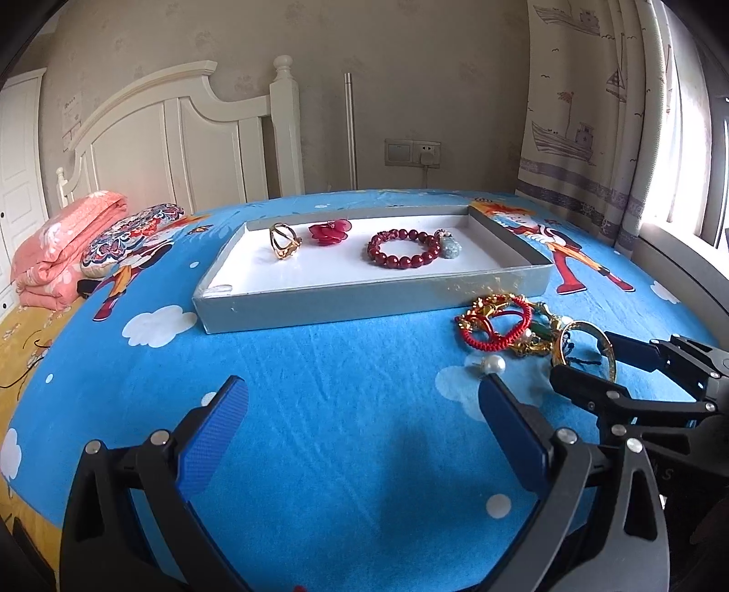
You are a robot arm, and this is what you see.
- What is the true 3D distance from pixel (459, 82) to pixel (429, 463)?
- 94.2 cm
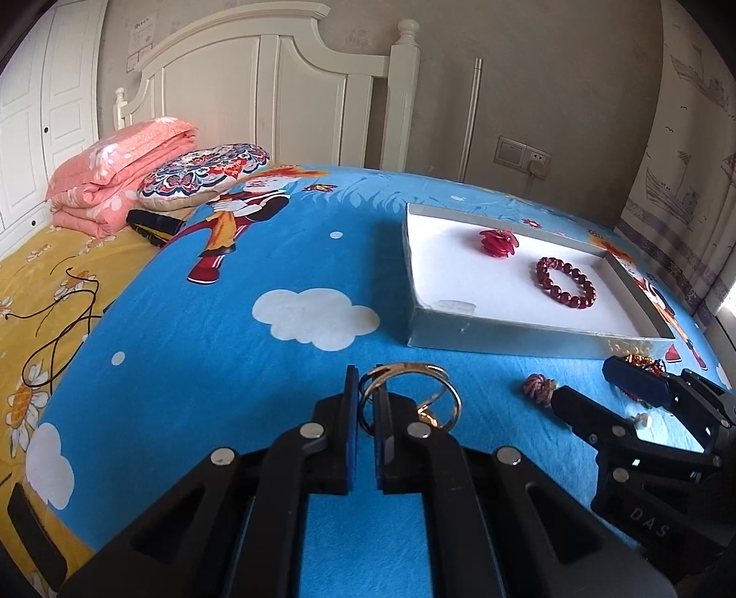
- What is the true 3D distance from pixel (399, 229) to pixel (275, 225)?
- 13.5 cm
